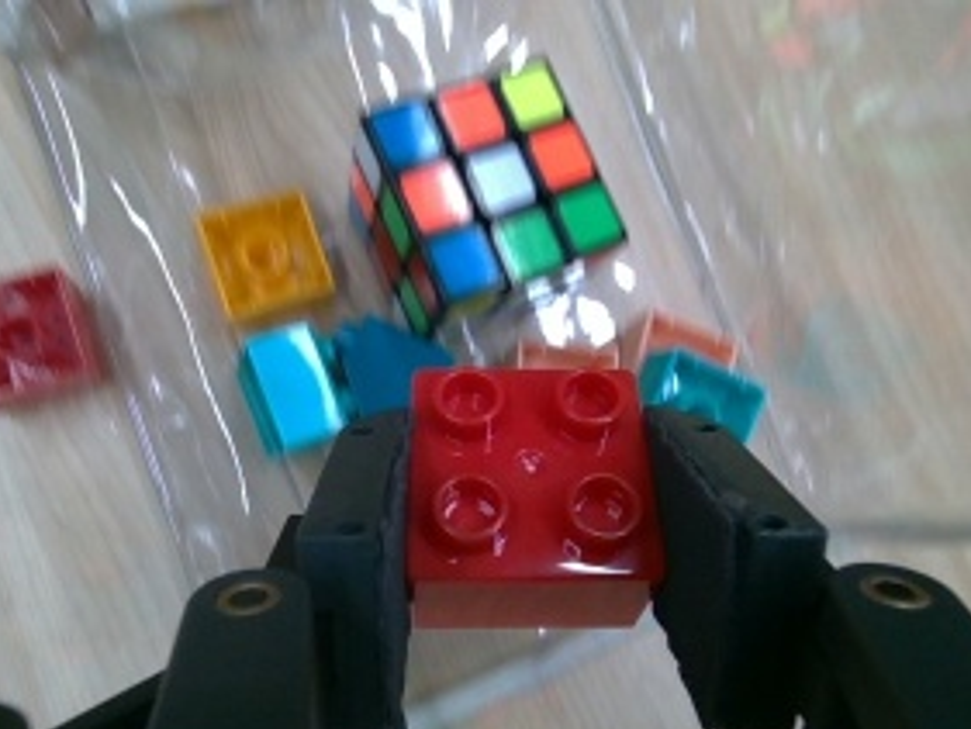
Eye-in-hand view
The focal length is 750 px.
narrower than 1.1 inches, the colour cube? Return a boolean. False
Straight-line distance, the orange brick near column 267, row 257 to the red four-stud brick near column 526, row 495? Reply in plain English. I get 6.0 inches.
